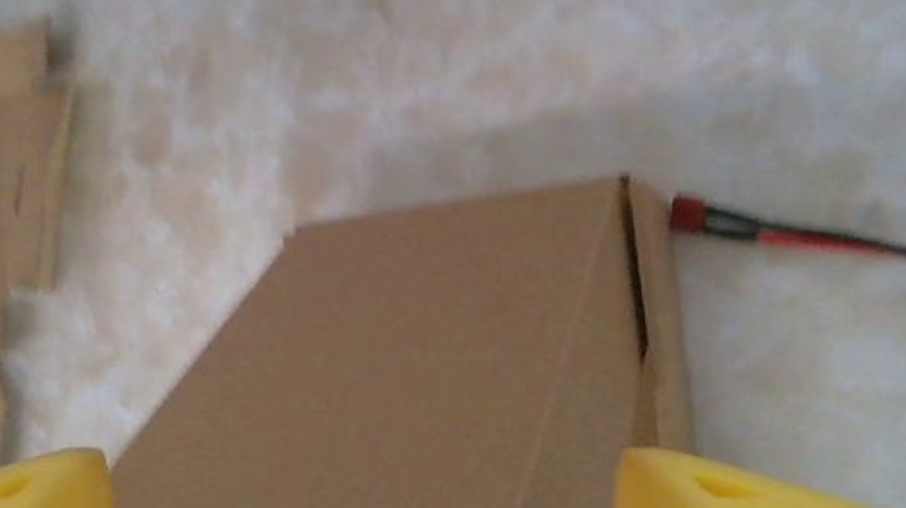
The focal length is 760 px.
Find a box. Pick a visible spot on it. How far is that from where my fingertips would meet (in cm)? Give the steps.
Where the fingertips would meet: at (364, 486), depth ~ 9.3 cm
Box: at (379, 470), depth ~ 19.0 cm
Ahead = object depth - fingertip depth = 19.0 - 9.3 = 9.7 cm
Right of the fingertips ~ 0.4 cm
Down from the fingertips ~ 3.3 cm
Straight-line distance = sqrt(ahead**2 + right**2 + down**2) = sqrt(9.7**2 + 0.4**2 + 3.3**2) = 10.3 cm
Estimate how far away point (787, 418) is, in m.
0.263
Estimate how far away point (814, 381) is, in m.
0.260
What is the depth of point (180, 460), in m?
0.226
